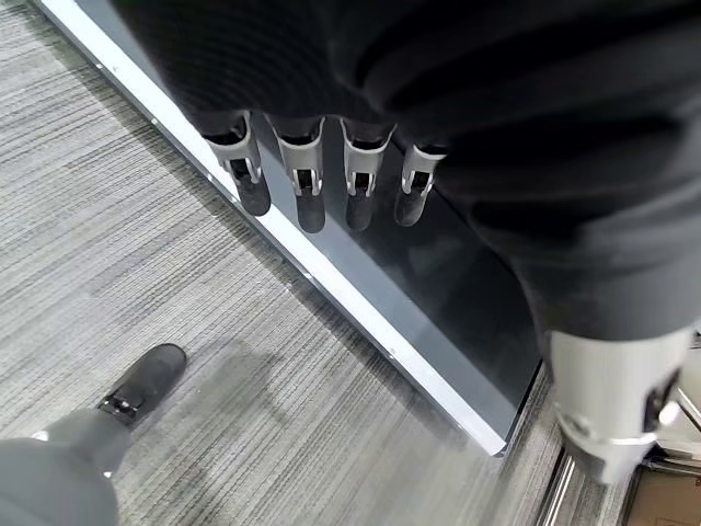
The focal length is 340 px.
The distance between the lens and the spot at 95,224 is 20.5 inches.
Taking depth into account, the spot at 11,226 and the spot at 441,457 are 30.4 inches apart.
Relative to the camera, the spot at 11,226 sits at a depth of 19.0 inches.
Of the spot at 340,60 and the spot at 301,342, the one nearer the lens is the spot at 340,60.
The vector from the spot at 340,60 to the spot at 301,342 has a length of 21.9 inches.
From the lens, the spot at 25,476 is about 6.0 inches away.
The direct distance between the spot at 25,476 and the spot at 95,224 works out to 18.8 inches.
